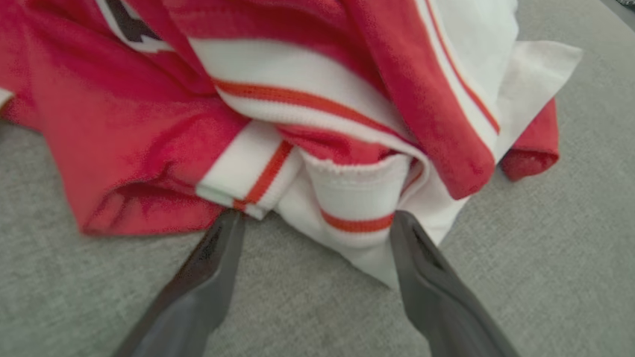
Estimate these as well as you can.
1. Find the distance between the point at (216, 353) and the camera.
83 millimetres
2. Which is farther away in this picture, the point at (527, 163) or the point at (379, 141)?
the point at (527, 163)
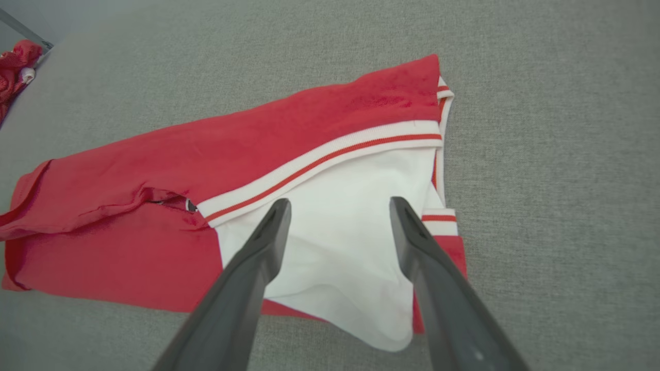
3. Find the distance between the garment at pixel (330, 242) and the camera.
149 millimetres
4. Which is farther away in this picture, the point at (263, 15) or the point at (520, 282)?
the point at (263, 15)
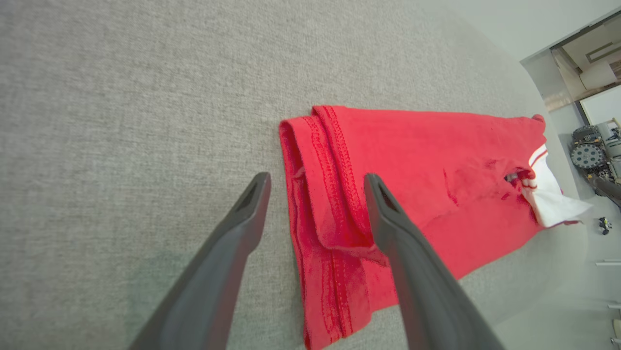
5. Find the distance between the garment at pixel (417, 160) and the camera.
198 millimetres
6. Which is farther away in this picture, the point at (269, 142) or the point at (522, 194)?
the point at (522, 194)
